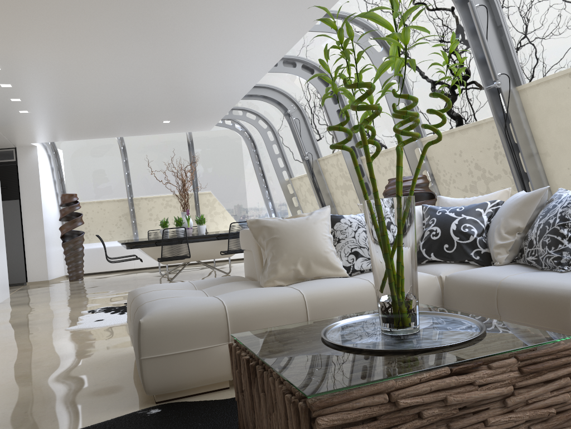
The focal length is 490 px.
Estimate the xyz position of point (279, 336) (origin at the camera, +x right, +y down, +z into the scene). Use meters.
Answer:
(-0.03, 0.50, 2.01)

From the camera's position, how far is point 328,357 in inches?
65.2

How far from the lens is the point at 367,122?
190 cm

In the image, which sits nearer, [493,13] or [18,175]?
[493,13]

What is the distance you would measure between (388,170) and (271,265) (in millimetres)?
4211

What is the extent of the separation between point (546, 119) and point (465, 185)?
4.57 feet

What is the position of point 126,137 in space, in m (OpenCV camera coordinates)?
(-3.63, -1.77, 11.31)

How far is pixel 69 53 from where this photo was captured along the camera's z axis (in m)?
5.39

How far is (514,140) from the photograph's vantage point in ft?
15.4

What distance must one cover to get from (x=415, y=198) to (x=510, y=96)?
1478mm

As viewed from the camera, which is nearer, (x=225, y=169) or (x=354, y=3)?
(x=354, y=3)

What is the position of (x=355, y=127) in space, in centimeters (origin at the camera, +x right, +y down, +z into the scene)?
(29, -36, 204)

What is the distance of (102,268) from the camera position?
37.7 feet

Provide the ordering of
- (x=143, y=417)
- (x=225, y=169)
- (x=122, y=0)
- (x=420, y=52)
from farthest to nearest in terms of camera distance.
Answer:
(x=225, y=169) → (x=420, y=52) → (x=122, y=0) → (x=143, y=417)

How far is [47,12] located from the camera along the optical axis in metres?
4.37

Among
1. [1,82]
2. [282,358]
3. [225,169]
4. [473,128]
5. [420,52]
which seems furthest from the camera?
[225,169]

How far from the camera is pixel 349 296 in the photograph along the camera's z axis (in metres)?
2.90

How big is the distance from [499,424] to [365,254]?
1.86 meters

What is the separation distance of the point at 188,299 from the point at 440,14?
4.07m

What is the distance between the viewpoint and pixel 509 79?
4.50 meters

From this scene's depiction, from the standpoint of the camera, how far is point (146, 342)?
250 cm

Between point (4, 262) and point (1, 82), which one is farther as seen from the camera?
point (4, 262)

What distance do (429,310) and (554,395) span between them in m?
0.71
